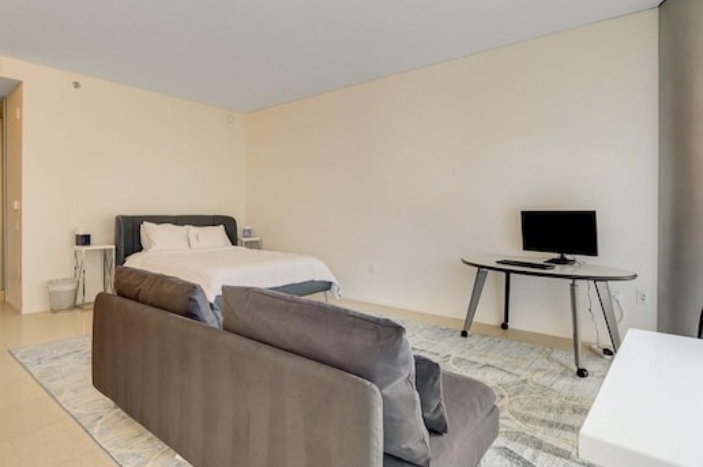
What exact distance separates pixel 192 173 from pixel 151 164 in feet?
2.06

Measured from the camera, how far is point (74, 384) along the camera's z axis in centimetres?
256

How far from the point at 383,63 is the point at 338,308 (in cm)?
373

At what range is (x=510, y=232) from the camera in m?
4.13

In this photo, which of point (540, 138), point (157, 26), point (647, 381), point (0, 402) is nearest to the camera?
point (647, 381)

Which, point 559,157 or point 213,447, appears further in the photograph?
point 559,157

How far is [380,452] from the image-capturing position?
114 cm

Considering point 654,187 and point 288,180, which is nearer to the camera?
point 654,187

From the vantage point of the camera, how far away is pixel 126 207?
16.5 ft

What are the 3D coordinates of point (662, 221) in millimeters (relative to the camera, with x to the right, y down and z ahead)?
(2407, -105, 3382)

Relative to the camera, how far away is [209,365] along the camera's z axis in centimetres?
156

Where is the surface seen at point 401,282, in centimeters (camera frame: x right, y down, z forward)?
(56, 57, 488)

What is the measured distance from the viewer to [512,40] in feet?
12.8

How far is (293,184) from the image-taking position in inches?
232

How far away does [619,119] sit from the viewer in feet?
11.7

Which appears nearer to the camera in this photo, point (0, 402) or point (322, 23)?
point (0, 402)

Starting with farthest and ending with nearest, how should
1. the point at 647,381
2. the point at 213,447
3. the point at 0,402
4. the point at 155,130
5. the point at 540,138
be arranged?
the point at 155,130 > the point at 540,138 > the point at 0,402 > the point at 213,447 > the point at 647,381

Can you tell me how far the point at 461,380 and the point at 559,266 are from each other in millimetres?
2011

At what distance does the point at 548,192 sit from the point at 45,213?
5.31m

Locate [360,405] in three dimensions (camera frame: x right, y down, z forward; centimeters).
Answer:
(2, 47, 113)

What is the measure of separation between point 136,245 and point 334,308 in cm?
443

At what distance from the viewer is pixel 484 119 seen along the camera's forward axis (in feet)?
13.8

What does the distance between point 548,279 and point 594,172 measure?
3.41ft
